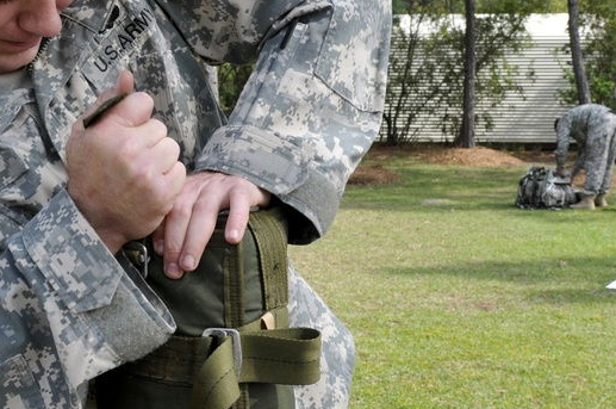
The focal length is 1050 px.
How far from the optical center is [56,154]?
137cm

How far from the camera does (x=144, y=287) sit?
1.19 m

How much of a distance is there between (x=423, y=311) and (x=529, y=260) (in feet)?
7.97

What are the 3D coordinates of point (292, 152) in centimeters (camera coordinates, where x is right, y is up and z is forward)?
(-2, 7, 134)

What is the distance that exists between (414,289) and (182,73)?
7345 mm

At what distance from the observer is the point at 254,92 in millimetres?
1410

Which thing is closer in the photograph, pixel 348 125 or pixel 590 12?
pixel 348 125

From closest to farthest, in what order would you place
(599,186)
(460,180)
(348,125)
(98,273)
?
1. (98,273)
2. (348,125)
3. (599,186)
4. (460,180)

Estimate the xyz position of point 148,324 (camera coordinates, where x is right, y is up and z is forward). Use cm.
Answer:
(-18, -13, 117)

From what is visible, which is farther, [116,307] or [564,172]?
[564,172]

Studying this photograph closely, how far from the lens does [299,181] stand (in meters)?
1.34

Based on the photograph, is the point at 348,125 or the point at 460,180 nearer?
the point at 348,125

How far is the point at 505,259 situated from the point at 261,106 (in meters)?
8.96

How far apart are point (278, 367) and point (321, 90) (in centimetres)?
39

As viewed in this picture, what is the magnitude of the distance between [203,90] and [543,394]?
15.8ft

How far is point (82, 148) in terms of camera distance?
3.68 feet

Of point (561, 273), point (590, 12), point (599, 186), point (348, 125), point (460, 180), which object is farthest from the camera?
point (590, 12)

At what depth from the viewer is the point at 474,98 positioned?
902 inches

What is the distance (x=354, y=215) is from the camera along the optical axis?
43.4 feet

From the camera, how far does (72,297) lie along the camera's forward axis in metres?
1.11

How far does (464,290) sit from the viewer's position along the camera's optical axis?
869 centimetres

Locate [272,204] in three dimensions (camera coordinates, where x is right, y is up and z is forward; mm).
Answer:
(-46, 0, 1337)

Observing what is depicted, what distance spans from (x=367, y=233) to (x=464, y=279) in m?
2.73
